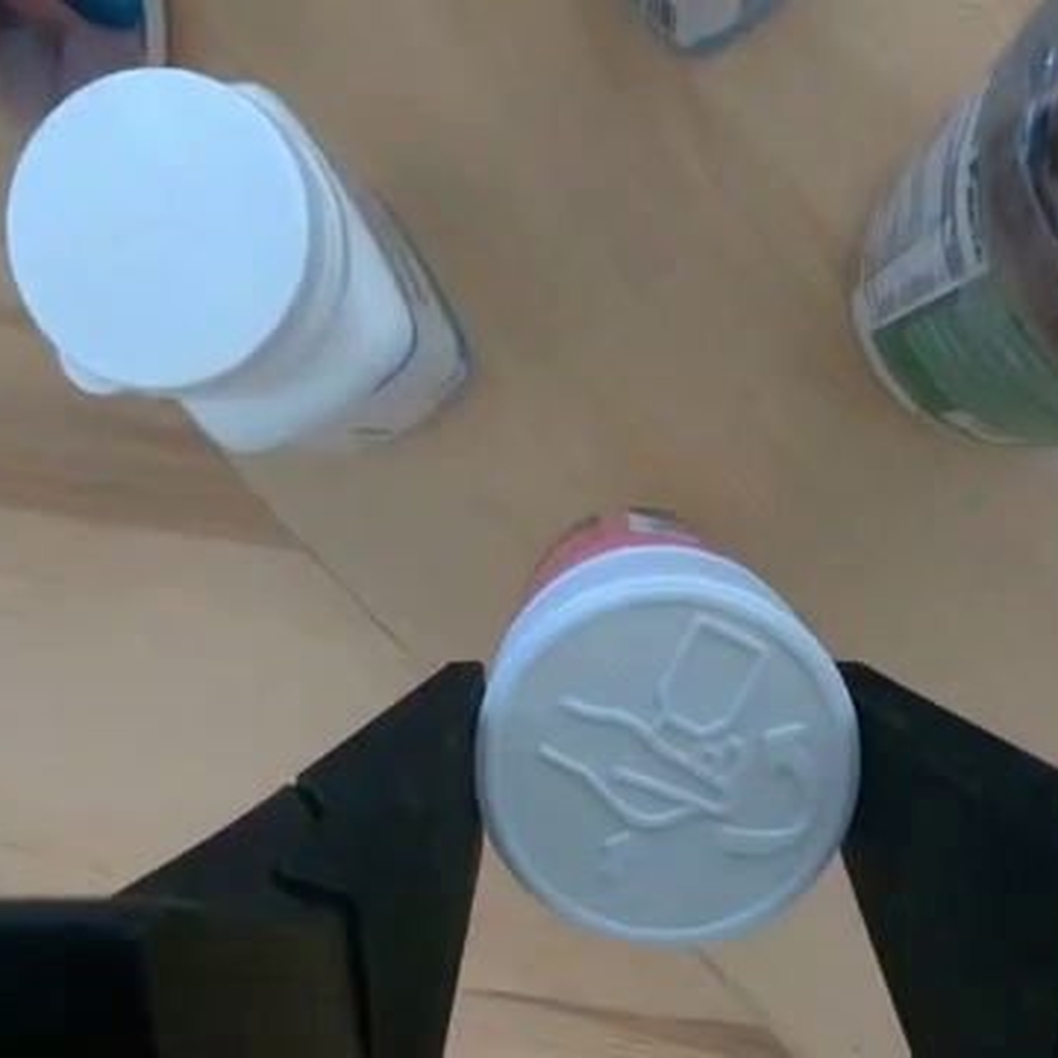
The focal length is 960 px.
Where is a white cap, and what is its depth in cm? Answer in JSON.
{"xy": [671, 715], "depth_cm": 9.4}
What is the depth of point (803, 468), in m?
0.196
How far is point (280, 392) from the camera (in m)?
0.136
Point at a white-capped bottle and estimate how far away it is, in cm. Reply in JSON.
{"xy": [224, 283], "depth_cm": 11.8}
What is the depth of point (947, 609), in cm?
19.6
